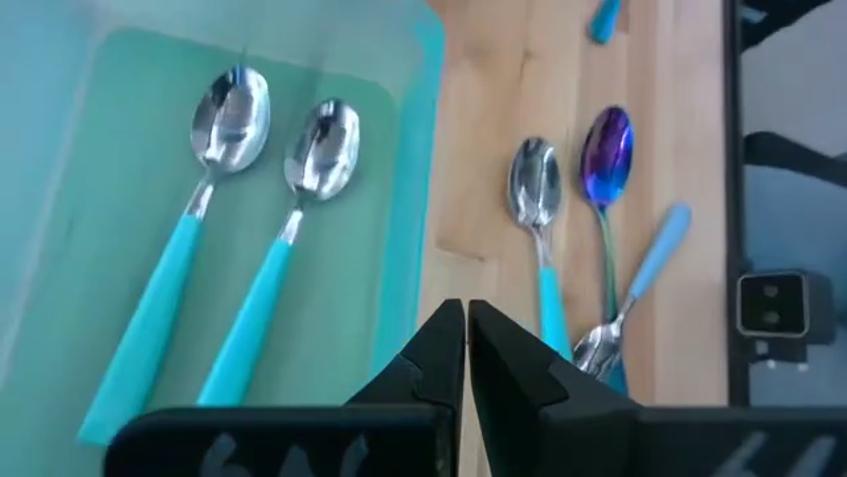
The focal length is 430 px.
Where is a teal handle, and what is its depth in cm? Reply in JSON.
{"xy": [136, 359], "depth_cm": 19.8}
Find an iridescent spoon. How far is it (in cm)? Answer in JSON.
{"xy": [606, 150], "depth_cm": 28.2}
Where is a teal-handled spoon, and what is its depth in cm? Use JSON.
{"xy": [319, 167], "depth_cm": 23.4}
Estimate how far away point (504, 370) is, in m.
0.071
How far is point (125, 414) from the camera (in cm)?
19.4
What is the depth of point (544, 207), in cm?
27.2
